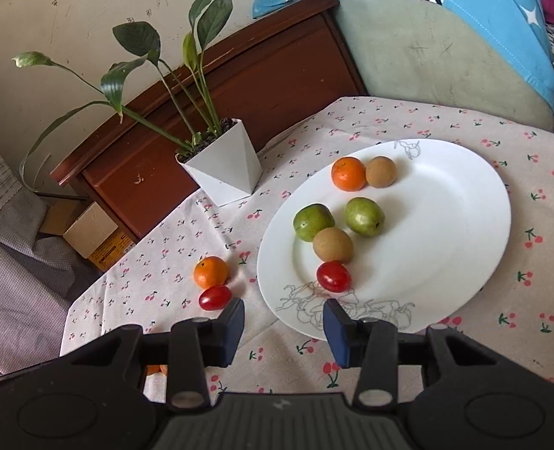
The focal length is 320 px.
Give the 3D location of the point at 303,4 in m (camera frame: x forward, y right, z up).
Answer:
(0.389, 0.038, 0.325)

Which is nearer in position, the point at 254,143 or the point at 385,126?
the point at 385,126

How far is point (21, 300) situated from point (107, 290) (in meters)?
0.240

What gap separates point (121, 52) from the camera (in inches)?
25.78

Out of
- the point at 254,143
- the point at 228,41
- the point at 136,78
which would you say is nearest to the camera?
the point at 228,41

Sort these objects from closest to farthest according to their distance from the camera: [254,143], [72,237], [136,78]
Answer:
1. [254,143]
2. [72,237]
3. [136,78]

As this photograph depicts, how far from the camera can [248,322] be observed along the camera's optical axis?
24.2 centimetres

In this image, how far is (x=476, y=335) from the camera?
0.147m

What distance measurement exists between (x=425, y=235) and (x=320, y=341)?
0.104 metres

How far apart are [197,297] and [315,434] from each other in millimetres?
267

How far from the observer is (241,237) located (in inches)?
13.16

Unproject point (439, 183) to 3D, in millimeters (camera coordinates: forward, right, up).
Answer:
(235, 132, 34)

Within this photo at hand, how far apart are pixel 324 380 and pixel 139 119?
36.1 cm

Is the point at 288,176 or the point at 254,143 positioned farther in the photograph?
the point at 254,143

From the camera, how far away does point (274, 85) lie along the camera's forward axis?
44.5 centimetres

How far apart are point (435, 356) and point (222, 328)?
0.213ft

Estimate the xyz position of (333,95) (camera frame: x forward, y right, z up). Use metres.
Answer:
(0.486, 0.091, 0.211)

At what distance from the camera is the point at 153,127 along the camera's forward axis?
1.222 feet

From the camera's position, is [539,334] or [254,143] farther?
[254,143]

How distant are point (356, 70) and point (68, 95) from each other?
695 millimetres

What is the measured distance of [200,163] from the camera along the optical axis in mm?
358

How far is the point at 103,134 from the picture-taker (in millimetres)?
367

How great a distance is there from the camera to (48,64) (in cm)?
30.5
